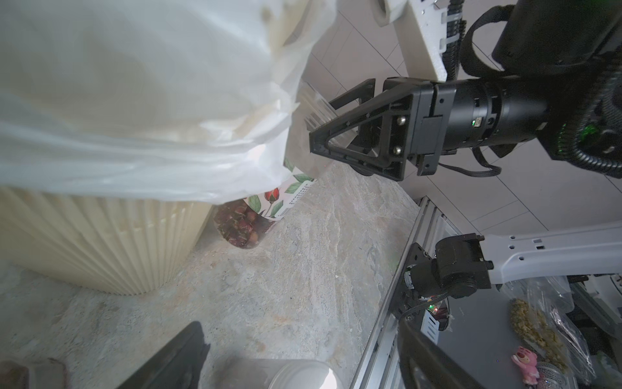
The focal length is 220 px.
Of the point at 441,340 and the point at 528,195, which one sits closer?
the point at 441,340

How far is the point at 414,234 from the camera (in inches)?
22.42

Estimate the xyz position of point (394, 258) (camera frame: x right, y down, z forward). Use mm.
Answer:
(210, 116, 495)

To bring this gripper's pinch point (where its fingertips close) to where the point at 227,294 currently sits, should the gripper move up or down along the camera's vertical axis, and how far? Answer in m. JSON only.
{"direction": "down", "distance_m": 0.066}

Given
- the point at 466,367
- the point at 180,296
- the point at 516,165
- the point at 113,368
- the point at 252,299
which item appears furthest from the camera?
the point at 516,165

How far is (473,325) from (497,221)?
299 millimetres

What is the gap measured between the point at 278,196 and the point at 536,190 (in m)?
0.689

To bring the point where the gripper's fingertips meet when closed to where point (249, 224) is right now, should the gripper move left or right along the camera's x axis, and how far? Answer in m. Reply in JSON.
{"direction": "left", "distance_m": 0.063}

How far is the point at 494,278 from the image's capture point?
0.350 metres

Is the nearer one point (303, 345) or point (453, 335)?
point (303, 345)

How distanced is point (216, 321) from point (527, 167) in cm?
74.7

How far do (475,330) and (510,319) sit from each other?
0.602 ft

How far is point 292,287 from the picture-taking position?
13.77 inches

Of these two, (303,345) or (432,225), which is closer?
(303,345)

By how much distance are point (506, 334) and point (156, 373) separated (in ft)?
2.575

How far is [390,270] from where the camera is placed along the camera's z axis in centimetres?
47.2

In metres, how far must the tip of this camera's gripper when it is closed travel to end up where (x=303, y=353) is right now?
0.264

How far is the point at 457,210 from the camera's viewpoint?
0.673 m

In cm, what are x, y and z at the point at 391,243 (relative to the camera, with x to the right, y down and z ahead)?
(21.2, 8.8, 51.4)

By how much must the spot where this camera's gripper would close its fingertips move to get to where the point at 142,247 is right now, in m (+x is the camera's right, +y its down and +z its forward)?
(-0.109, -0.023, 0.053)

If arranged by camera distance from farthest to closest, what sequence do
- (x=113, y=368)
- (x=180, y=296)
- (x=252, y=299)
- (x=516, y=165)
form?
(x=516, y=165)
(x=252, y=299)
(x=180, y=296)
(x=113, y=368)

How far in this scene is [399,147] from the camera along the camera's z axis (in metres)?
0.183

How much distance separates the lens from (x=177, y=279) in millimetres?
280

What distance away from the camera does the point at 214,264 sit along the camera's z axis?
12.25 inches

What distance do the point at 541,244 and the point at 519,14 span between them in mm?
311

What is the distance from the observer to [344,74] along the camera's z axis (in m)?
0.666

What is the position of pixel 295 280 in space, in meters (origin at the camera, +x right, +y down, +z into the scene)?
(-0.011, 0.118, 0.358)
